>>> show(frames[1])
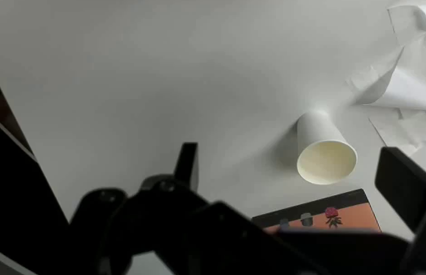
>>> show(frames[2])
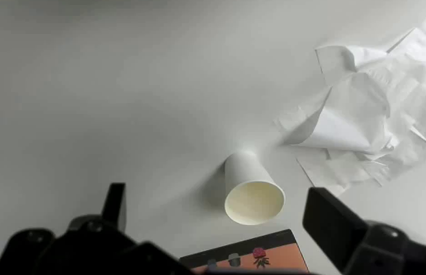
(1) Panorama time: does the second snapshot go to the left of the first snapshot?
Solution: No.
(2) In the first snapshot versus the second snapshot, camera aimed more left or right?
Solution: Left.
